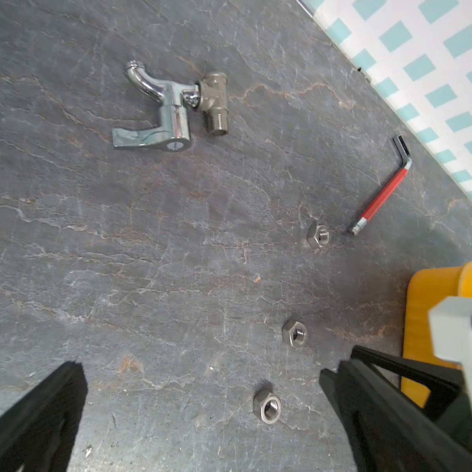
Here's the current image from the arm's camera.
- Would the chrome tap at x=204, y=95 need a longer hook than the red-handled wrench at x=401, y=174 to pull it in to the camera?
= no
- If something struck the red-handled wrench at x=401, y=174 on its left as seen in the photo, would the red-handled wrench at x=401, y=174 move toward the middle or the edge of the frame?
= the edge
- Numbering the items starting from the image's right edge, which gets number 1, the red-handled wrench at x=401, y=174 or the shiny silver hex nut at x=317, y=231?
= the red-handled wrench
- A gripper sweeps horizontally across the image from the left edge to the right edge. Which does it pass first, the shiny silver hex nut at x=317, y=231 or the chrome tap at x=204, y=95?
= the chrome tap
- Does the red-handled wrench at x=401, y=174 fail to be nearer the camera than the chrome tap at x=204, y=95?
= yes
